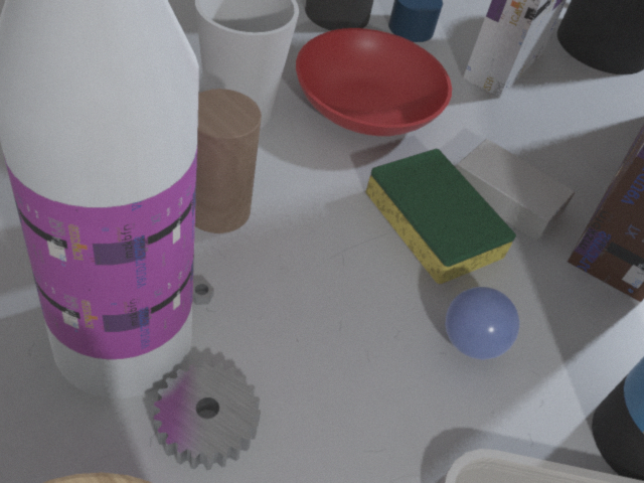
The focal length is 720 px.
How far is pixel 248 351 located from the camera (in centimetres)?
41.2

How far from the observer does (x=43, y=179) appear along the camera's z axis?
0.261 metres

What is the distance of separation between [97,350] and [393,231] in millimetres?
222

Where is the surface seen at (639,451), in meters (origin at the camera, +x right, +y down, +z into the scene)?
(0.167, 0.110, 0.378)

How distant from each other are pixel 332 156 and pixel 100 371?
244mm

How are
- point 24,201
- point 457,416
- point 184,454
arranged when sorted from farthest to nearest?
point 457,416, point 184,454, point 24,201

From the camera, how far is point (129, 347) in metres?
0.346

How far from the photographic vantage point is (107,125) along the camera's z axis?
242 mm

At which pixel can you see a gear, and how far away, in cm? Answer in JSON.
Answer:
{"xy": [201, 432], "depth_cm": 36.2}

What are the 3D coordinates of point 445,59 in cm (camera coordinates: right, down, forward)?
(10.9, -16.1, 63.5)

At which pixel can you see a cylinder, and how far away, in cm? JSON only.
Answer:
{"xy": [225, 159], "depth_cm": 41.6}

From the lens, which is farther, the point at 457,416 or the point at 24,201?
the point at 457,416

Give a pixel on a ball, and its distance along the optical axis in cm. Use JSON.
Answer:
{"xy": [482, 323], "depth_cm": 40.4}

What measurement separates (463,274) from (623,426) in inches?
5.32

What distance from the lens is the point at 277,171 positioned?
0.511 meters

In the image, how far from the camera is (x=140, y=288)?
31.5cm

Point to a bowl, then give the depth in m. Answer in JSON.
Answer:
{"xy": [372, 82], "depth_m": 0.591}

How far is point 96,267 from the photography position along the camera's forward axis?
29.6cm

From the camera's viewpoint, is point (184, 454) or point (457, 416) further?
point (457, 416)

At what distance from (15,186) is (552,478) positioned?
301mm

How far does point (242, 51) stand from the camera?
0.468 meters
